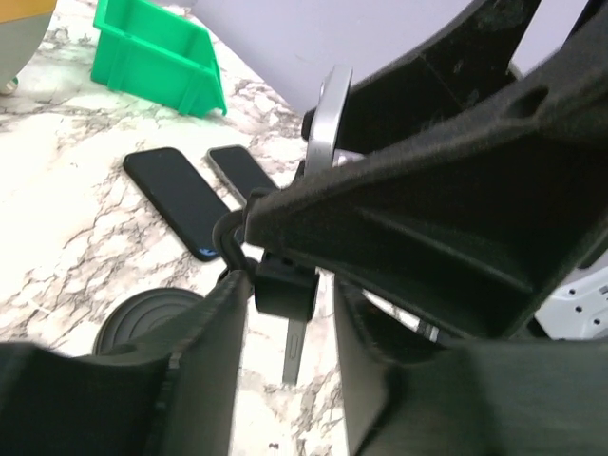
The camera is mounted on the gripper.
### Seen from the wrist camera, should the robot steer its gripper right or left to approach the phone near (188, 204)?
left

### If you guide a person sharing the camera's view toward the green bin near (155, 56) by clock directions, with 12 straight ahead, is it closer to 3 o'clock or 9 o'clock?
9 o'clock

